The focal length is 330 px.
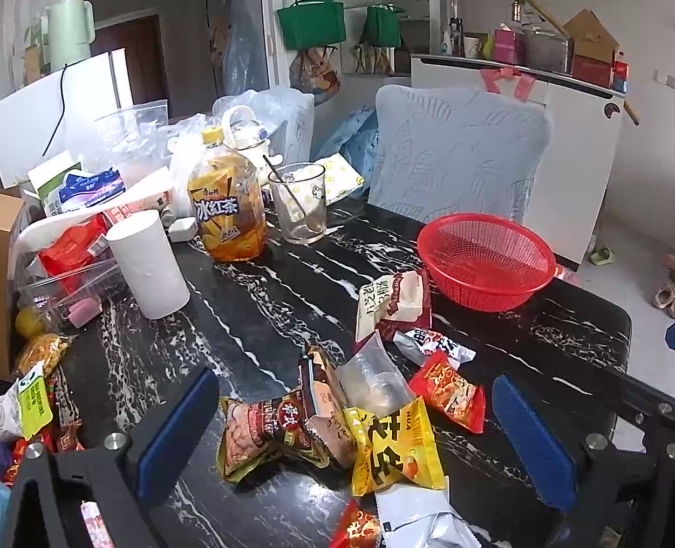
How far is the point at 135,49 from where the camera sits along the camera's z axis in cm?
252.9

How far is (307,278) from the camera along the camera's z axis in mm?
449

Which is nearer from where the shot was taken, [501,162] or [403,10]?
[501,162]

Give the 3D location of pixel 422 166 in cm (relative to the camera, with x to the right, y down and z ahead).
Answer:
(20.2, -25.8, 75.2)

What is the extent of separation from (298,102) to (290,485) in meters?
0.729

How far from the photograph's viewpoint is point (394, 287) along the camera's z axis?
344 mm

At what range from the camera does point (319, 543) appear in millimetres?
191

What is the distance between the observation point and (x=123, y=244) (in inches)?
13.03

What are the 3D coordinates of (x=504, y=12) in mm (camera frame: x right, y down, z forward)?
(1253, -2028, 1705)

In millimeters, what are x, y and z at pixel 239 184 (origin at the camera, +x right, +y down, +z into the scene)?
(-131, -120, 420)

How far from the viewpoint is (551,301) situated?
1.227ft

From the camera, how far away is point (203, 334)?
0.377 m

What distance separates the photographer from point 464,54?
139.3 centimetres

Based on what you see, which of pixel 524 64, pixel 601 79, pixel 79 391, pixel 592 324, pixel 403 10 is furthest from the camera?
pixel 403 10

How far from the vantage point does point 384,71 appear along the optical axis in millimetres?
2255

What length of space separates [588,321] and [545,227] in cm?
148.2

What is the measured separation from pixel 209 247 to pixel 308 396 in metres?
0.327

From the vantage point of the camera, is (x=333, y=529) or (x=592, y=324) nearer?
(x=333, y=529)

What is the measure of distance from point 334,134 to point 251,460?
1.817m

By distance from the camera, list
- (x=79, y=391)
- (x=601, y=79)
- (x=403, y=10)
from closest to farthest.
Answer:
(x=79, y=391), (x=601, y=79), (x=403, y=10)

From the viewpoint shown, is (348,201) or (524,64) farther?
(524,64)

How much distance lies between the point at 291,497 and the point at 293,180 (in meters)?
0.438

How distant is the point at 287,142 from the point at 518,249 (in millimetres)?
575
